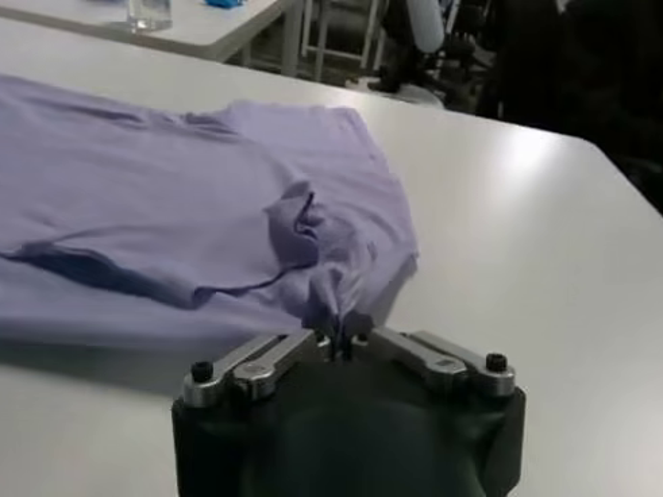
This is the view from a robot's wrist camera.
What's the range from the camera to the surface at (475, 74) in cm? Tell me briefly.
Maybe 390.0 cm.
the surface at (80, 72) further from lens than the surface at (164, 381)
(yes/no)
yes
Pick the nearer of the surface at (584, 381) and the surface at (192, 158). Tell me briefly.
The surface at (584, 381).
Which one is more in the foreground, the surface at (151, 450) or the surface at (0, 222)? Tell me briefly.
The surface at (151, 450) is the nearer one.
